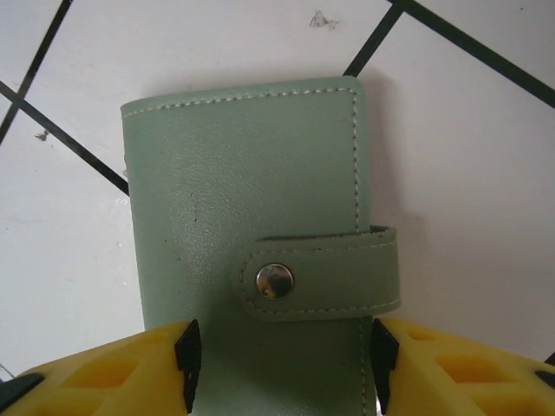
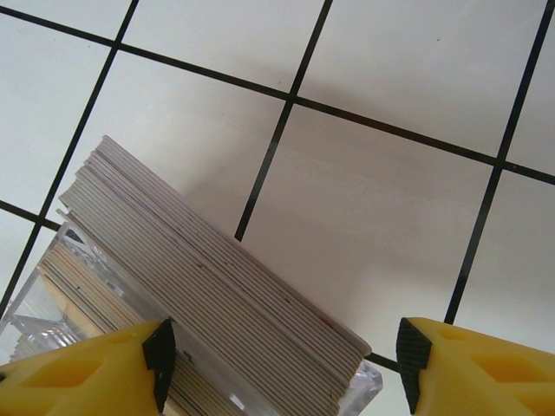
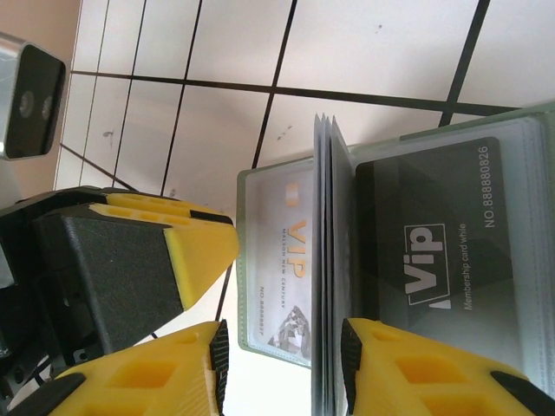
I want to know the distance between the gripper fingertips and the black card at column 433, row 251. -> approximately 0.066 m
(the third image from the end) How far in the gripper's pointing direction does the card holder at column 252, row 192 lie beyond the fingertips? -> approximately 0.016 m
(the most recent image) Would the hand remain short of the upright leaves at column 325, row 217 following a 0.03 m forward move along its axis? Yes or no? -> no
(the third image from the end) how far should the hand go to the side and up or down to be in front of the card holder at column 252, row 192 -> left by 0.009 m; up by 0.036 m
